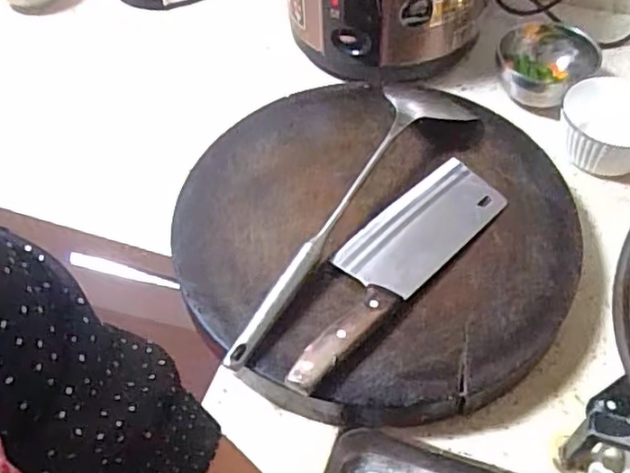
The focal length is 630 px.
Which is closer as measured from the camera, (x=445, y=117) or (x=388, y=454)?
(x=388, y=454)

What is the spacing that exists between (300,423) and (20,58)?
82.6 centimetres

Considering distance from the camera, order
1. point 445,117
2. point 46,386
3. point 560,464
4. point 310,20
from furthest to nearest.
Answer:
1. point 310,20
2. point 445,117
3. point 560,464
4. point 46,386

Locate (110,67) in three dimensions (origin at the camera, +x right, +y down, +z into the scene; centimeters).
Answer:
(-34.0, -28.1, 104.4)

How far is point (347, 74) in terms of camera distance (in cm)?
78.2

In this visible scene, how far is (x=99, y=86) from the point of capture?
3.500 ft

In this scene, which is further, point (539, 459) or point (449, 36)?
point (449, 36)

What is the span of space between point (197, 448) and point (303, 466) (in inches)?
8.32

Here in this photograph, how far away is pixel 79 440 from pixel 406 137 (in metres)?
0.438

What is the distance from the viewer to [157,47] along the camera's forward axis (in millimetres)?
1013

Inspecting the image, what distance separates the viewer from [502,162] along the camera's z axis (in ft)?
2.088

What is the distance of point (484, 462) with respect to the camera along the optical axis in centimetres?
51.7

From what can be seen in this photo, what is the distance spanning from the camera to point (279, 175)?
643 millimetres

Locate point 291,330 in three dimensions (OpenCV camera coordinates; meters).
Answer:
(-0.020, 0.080, 0.533)

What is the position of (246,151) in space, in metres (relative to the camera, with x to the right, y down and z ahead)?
(-0.072, -0.089, 0.660)

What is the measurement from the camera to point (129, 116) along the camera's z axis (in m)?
1.096

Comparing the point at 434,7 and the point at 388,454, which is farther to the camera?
the point at 434,7

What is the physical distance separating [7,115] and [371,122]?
2.387 feet

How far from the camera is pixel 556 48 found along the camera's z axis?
2.474 feet

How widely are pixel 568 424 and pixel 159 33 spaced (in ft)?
2.665

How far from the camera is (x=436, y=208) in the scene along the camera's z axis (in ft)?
2.000

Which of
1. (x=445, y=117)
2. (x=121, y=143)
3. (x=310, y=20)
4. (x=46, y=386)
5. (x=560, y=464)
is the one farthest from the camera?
(x=121, y=143)

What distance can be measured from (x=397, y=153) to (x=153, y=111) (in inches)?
23.63
